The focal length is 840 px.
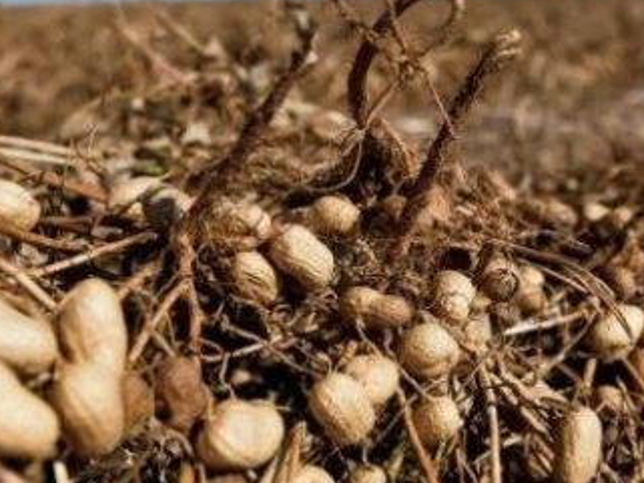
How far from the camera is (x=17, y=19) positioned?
9161 mm

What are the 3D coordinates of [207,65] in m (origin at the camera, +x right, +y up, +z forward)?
(-0.32, 0.50, 2.33)

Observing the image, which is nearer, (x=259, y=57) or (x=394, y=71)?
(x=394, y=71)

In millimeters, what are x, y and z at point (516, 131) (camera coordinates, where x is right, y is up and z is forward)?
(615, 350, 2617)

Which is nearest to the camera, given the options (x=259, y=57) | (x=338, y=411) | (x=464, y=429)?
(x=338, y=411)

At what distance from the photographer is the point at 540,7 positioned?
12135 millimetres

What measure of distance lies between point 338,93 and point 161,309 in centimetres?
208

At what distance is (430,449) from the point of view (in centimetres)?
122

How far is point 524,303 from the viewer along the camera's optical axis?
4.56 ft

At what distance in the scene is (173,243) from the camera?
1172 millimetres

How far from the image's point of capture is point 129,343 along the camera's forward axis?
1137mm

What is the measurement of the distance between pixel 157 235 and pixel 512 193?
2.56 feet

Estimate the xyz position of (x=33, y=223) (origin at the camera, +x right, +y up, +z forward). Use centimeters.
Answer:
(-41, 3, 119)

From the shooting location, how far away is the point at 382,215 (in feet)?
4.35

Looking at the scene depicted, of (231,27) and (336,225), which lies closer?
(336,225)

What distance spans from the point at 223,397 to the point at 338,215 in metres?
0.34

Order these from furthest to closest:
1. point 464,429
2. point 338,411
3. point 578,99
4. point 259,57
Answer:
point 578,99, point 259,57, point 464,429, point 338,411

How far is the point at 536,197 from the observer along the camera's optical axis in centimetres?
194

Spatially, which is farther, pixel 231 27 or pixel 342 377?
pixel 231 27

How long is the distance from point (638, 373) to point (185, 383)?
0.79 m

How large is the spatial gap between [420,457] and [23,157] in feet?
2.87

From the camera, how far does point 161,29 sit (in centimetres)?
227

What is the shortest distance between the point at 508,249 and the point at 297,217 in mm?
347
